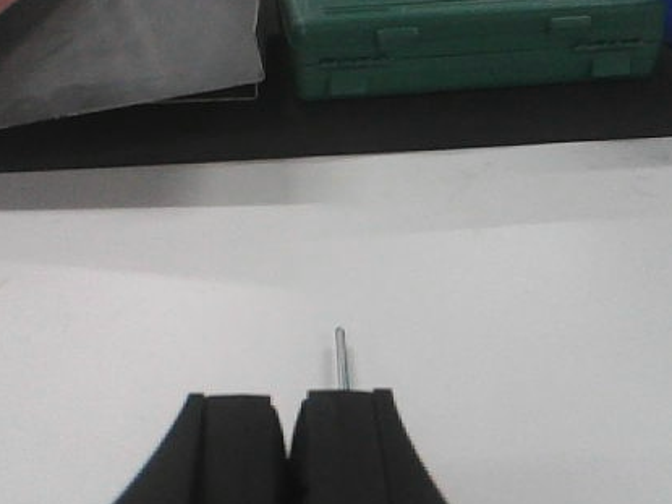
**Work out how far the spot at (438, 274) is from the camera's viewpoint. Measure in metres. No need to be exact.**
Roughly 0.55 metres

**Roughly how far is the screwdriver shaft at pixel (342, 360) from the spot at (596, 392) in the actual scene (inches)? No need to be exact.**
Roughly 5 inches

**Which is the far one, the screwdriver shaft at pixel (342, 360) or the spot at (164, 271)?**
The spot at (164, 271)

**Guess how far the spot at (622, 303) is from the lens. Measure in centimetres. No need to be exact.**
Roughly 51 centimetres

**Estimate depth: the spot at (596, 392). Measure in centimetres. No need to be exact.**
Roughly 44 centimetres

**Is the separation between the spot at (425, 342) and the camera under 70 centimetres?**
Yes

